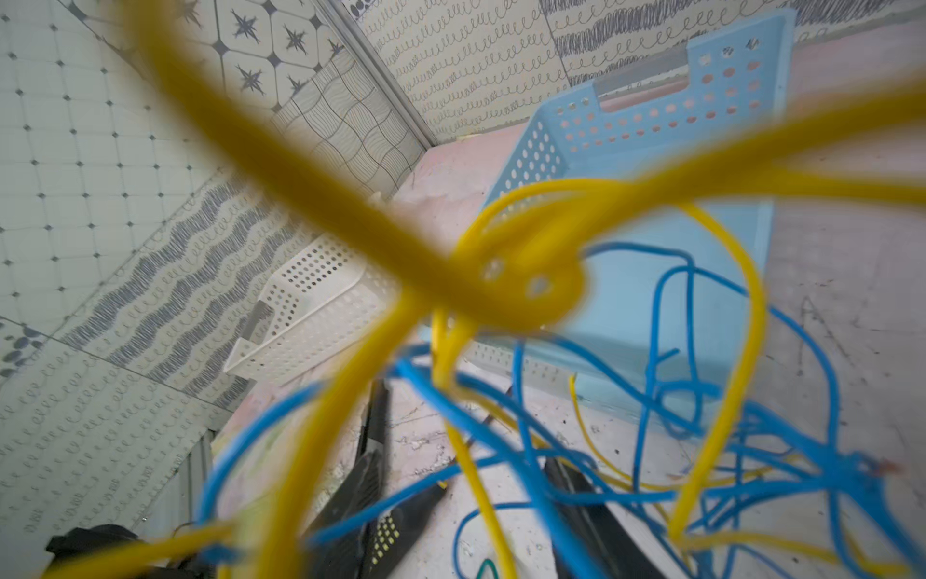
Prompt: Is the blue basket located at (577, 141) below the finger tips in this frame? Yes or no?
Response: No.

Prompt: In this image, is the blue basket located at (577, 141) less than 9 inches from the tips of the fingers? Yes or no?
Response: No.

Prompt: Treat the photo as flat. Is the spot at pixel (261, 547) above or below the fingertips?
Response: Below.

